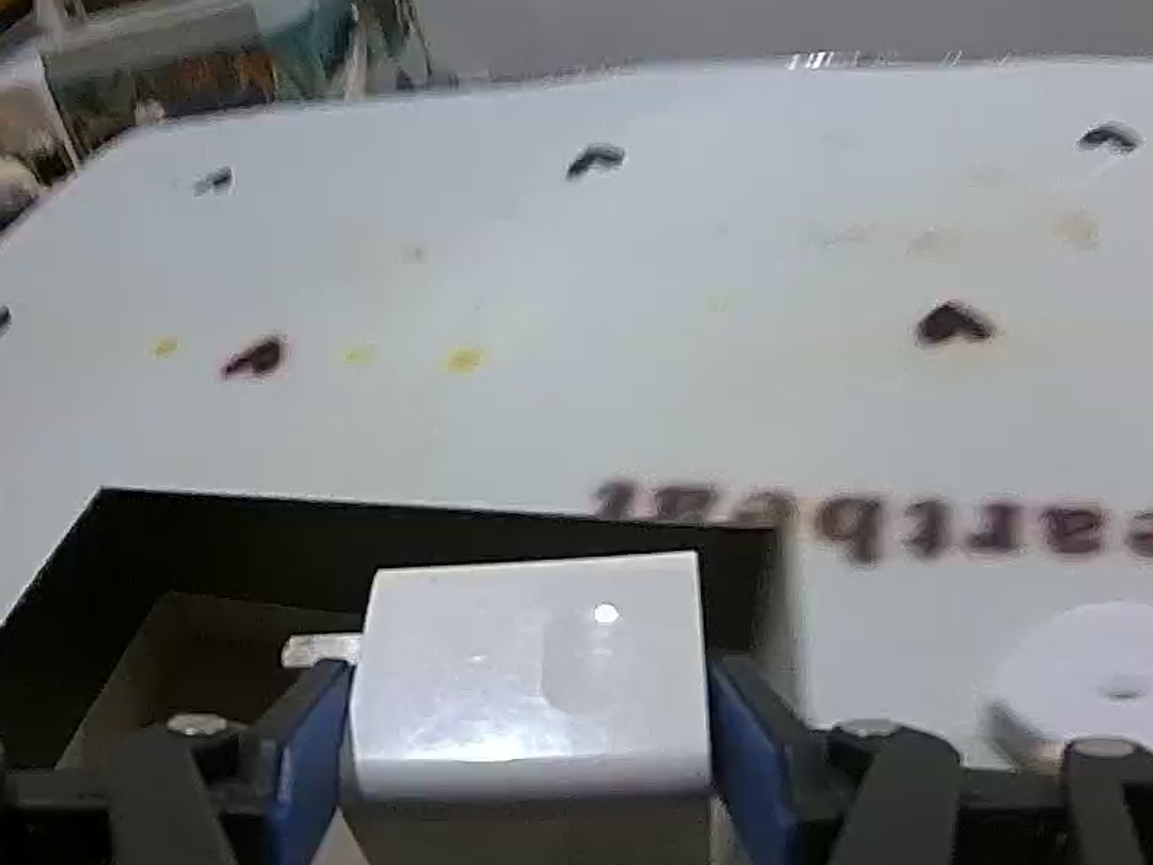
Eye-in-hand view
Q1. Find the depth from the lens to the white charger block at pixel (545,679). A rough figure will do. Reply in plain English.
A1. It's roughly 5 inches from the lens.

